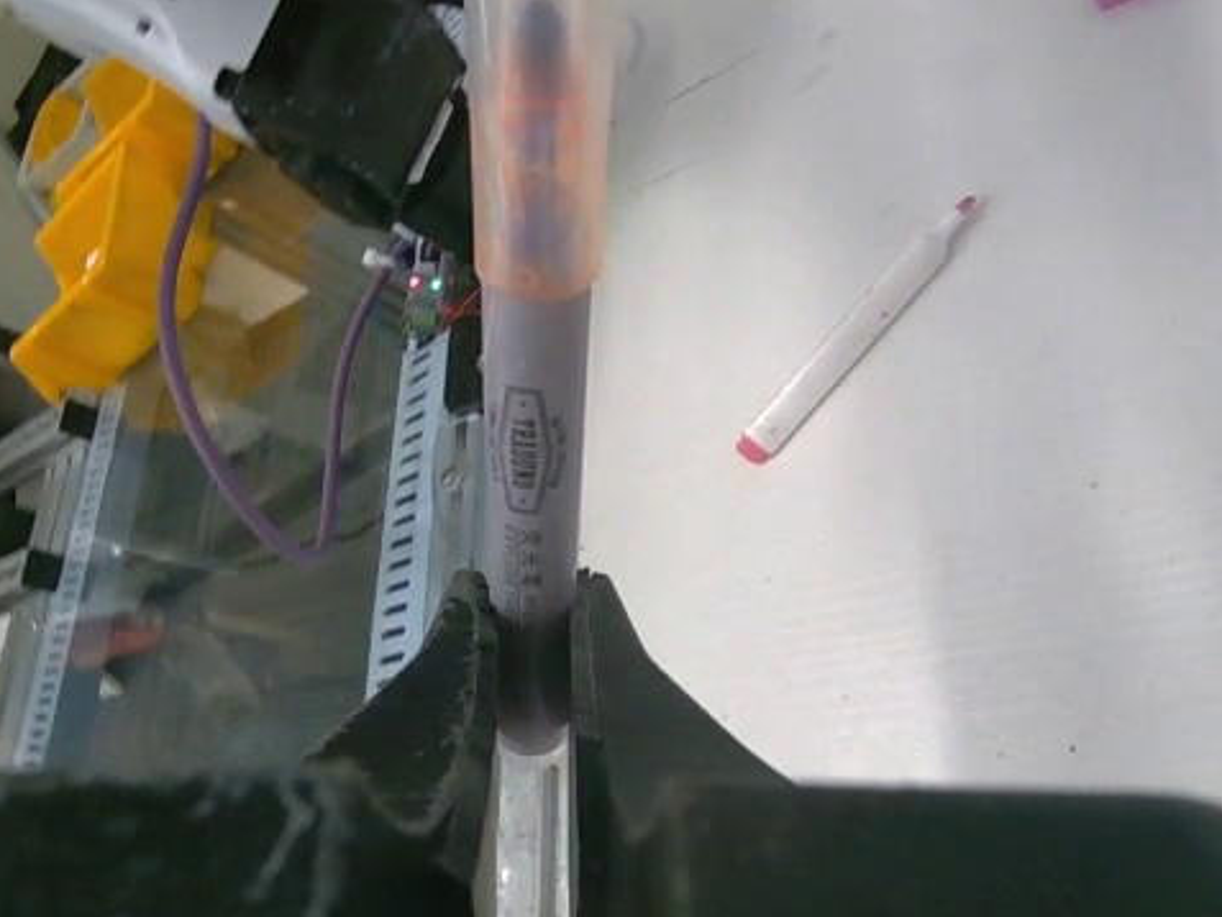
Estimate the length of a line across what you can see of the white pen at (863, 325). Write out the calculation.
True span ≈ 11.2 cm
Edges: (745, 458), (977, 198)
Span in pixels = √((977 − 745)² + (458 − 198)²) = 348 px
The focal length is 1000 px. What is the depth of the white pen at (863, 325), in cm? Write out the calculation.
Distance from the camera = focal length × true span / span in pixels = 1000 × 11.2 / 348 = 32.2 cm
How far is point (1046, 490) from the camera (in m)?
0.280
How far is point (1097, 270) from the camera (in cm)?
29.1
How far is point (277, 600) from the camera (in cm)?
54.0
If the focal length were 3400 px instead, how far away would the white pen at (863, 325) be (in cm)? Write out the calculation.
Distance from the camera = focal length × true span / span in pixels = 3400 × 11.2 / 348 = 109.4 cm
